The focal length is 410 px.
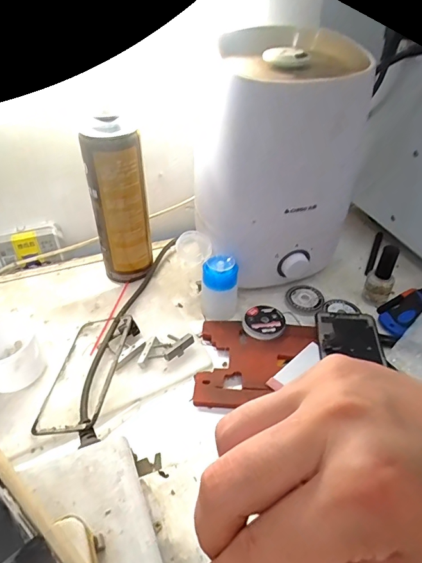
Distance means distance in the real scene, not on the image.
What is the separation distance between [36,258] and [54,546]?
0.434 m

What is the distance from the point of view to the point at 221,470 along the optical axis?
141 mm

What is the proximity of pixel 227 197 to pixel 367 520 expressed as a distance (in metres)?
0.355

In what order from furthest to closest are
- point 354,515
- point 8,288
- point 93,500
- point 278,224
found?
1. point 8,288
2. point 278,224
3. point 93,500
4. point 354,515

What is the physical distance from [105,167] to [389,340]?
0.367 m

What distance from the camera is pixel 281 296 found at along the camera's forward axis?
1.701ft

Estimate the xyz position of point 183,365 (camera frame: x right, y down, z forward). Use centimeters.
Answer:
(-3.0, 9.1, 43.8)

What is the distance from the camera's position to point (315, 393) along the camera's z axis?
0.504 feet

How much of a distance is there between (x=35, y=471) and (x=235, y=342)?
239mm

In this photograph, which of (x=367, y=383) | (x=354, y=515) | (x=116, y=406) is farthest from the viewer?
(x=116, y=406)

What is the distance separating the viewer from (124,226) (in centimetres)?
48.8

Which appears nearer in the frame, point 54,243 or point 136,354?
point 136,354

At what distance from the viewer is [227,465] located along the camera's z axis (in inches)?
5.57

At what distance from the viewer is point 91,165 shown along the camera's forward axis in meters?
0.433

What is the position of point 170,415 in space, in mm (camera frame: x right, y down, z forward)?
(-39, 132, 401)

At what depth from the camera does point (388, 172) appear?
0.578m

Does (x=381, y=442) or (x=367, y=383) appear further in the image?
(x=367, y=383)

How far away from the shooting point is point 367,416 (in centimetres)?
13.7

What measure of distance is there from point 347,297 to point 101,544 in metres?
0.404

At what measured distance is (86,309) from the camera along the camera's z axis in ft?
1.611

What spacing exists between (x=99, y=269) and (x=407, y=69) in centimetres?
47.5

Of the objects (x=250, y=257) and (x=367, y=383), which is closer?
(x=367, y=383)

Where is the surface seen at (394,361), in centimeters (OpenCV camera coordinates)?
(19.6, 8.5, 43.5)
